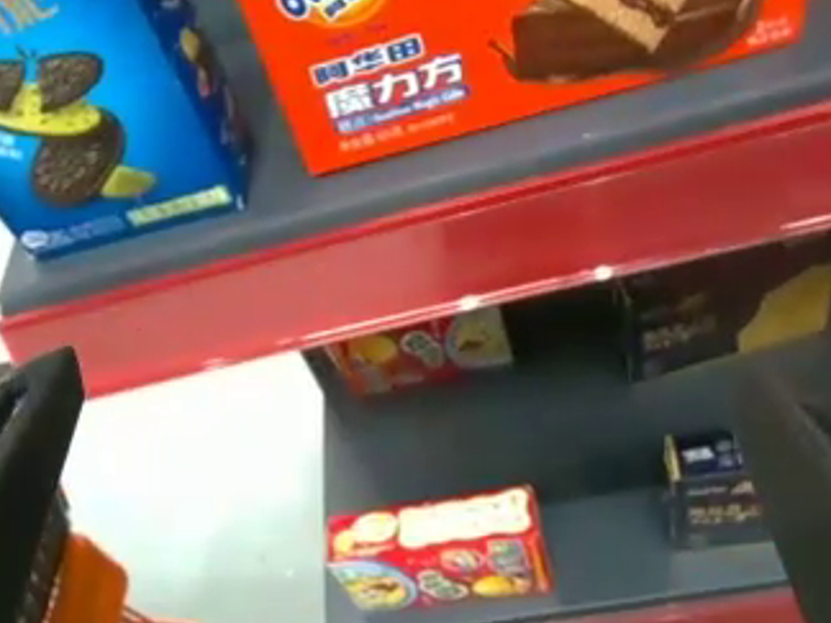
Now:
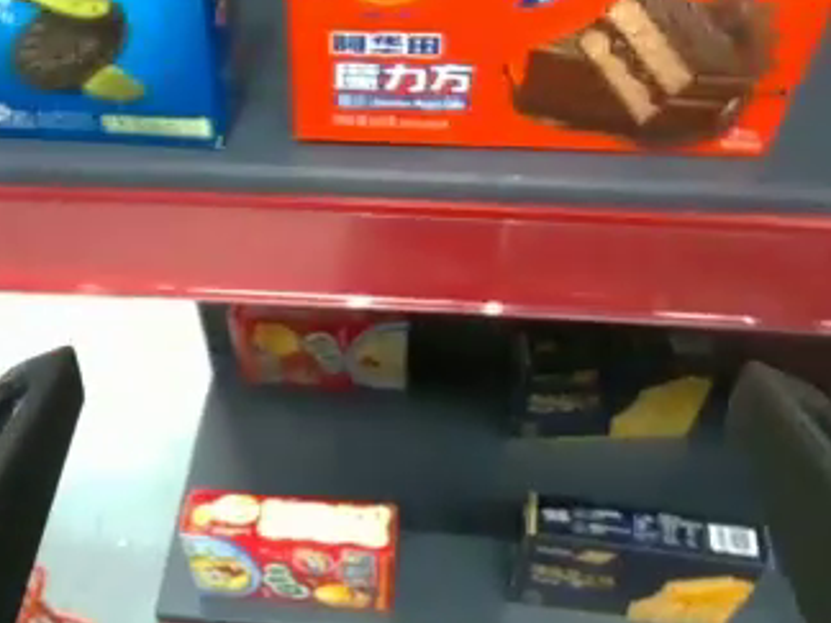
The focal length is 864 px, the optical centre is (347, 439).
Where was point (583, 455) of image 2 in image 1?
[716, 378]
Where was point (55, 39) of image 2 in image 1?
[62, 159]
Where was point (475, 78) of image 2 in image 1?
[466, 63]
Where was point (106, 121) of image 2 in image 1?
[132, 217]
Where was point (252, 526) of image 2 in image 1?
[394, 540]
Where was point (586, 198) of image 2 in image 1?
[616, 145]
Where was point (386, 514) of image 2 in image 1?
[521, 496]
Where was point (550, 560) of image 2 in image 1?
[705, 501]
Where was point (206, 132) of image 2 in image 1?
[225, 197]
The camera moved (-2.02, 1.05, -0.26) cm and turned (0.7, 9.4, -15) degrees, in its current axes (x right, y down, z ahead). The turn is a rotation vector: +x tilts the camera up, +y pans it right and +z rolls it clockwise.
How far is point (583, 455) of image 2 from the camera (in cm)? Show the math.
In image 1: (716, 378)
Lens distortion: small
Corrected for the turn = (716, 378) rotated by (-0.7, -9.4, 15) degrees = (561, 466)
Parallax in x = 561 - 583 = -22 px
Pixels from centre = 561 - 347 = 214 px
Depth = (focal length × move right - pixels from centre × move ahead) / parallax = (864 × (-2.02) - 214 × (-0.26)) / (-22) = (-1745.28 - (-55.64)) / (-22) = -1689.64 / (-22) = 76.8 cm
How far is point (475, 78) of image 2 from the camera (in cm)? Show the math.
In image 1: (466, 63)
Lens distortion: small
Corrected for the turn = (466, 63) rotated by (-0.7, -9.4, 15) degrees = (414, 106)
Parallax in x = 414 - 475 = -61 px
Pixels from centre = 414 - 347 = 67 px
Depth = (focal length × move right - pixels from centre × move ahead) / parallax = (864 × (-2.02) - 67 × (-0.26)) / (-61) = (-1745.28 - (-17.42)) / (-61) = -1727.86 / (-61) = 28.3 cm
